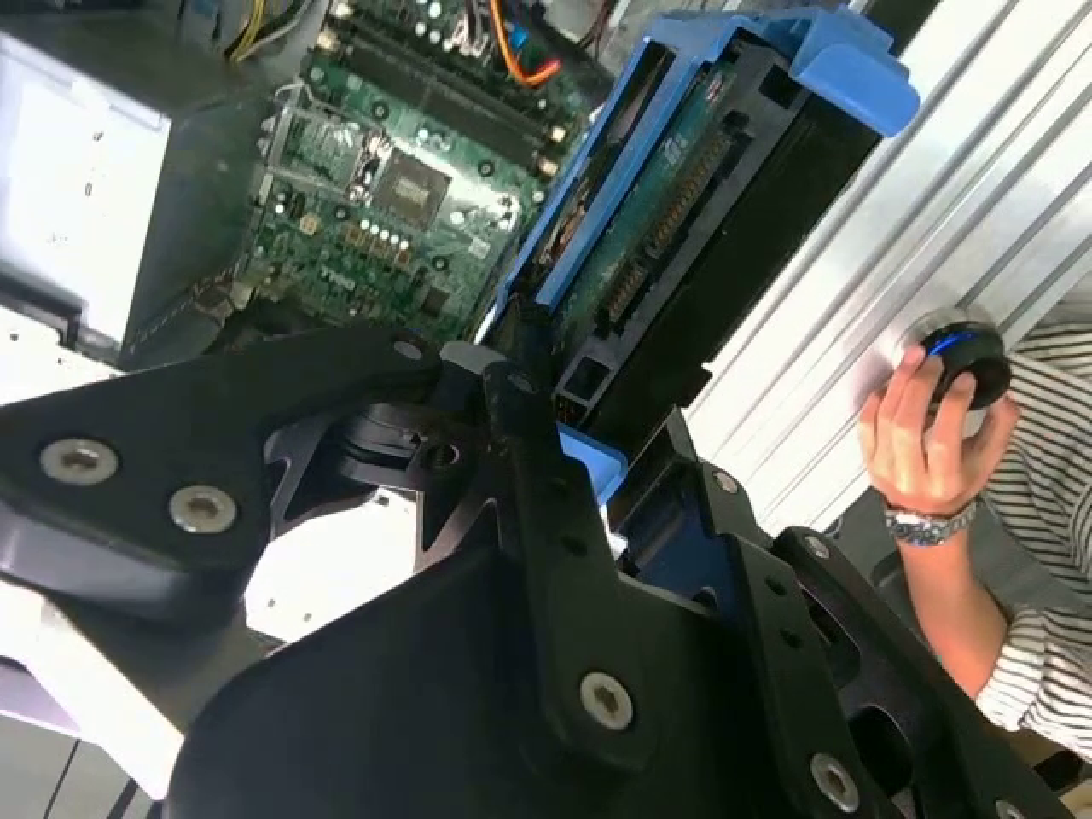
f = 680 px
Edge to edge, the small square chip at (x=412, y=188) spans 1.6 inches.
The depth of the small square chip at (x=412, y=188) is 17.7 inches.
